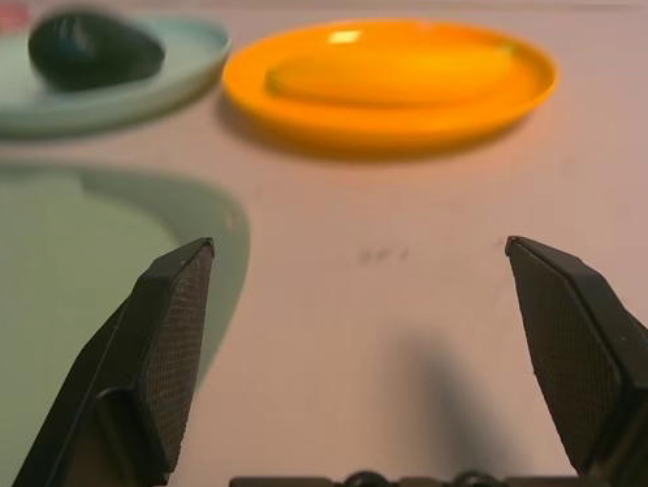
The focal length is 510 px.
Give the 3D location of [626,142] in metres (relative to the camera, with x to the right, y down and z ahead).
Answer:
(0.155, -0.052, 0.260)

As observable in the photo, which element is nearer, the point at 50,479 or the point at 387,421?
the point at 50,479

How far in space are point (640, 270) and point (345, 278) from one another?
0.108 metres

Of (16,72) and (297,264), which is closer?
(297,264)

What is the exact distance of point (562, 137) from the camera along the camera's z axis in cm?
26.6

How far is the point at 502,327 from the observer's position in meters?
0.169

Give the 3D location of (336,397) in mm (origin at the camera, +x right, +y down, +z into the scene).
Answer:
(4, 45, 150)

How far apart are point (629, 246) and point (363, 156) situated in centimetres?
12.4

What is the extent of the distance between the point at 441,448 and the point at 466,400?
0.018 meters

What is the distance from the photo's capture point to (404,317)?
174 millimetres

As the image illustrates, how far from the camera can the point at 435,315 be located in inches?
6.86

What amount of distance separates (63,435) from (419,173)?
20.2cm

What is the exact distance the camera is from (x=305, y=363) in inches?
6.29

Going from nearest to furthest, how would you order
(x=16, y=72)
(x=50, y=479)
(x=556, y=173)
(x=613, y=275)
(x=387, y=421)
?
(x=50, y=479) → (x=387, y=421) → (x=613, y=275) → (x=556, y=173) → (x=16, y=72)

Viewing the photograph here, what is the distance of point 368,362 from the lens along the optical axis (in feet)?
0.524

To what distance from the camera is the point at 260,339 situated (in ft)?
0.552

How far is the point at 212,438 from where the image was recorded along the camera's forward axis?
141 millimetres

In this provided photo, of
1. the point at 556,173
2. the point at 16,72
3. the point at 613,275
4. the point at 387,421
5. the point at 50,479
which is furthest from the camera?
the point at 16,72

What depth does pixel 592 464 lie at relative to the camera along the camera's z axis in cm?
8.7

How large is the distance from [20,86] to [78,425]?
1.032ft

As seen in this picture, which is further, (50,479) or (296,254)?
(296,254)

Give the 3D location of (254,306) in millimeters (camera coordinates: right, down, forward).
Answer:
(-24, 22, 180)

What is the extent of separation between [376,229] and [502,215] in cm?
5.5
